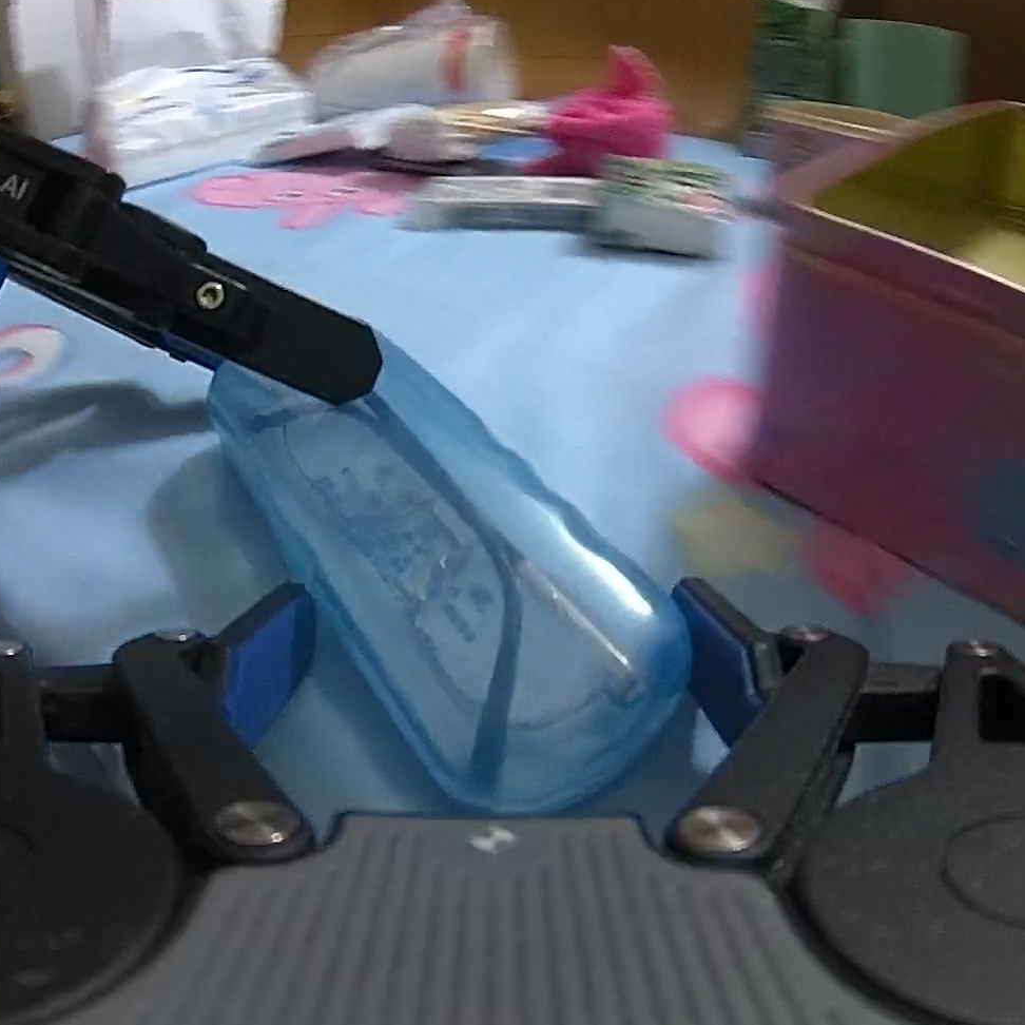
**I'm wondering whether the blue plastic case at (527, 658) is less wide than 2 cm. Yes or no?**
No

